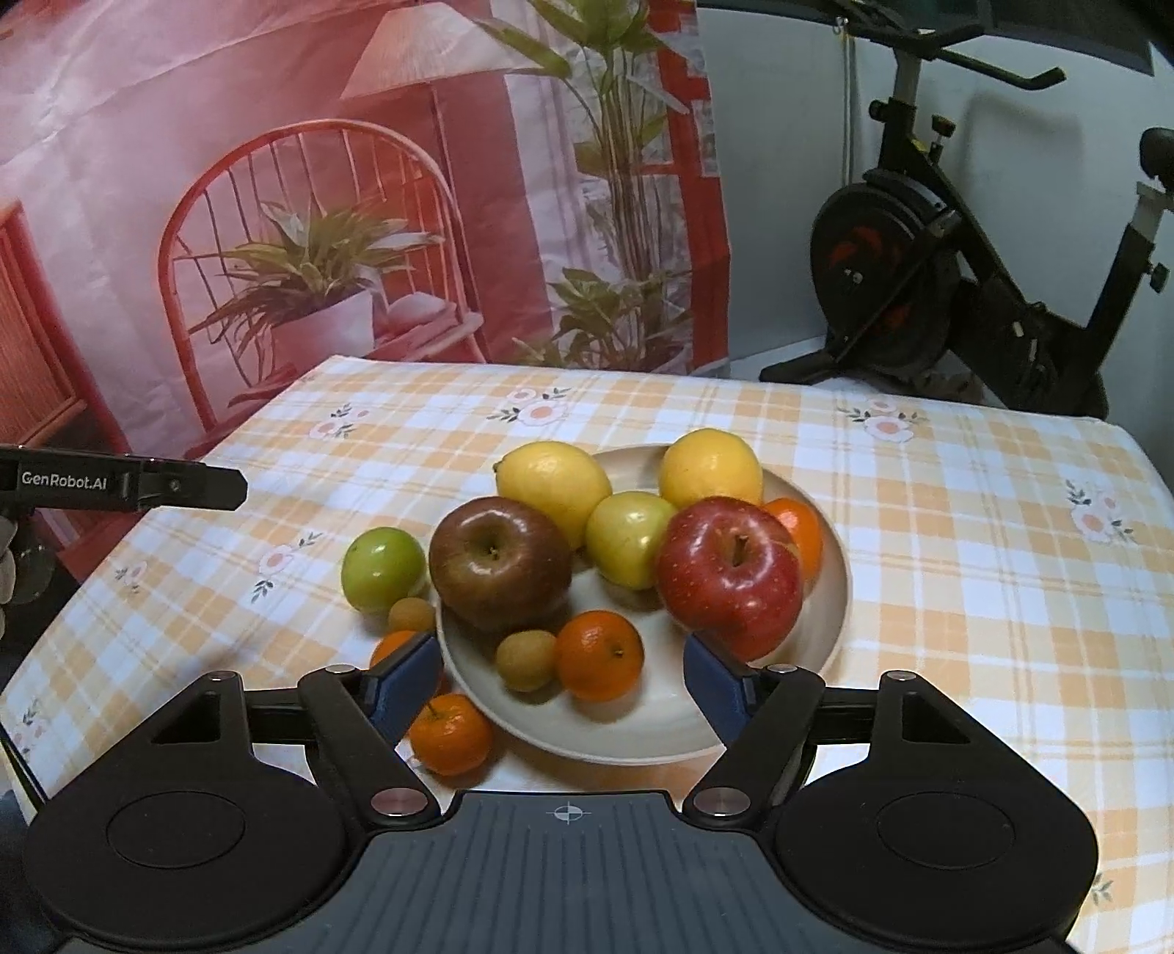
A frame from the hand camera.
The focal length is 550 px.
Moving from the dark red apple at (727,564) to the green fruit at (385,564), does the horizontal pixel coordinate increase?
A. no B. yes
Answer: A
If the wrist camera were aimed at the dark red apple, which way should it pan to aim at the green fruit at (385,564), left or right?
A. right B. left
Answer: B
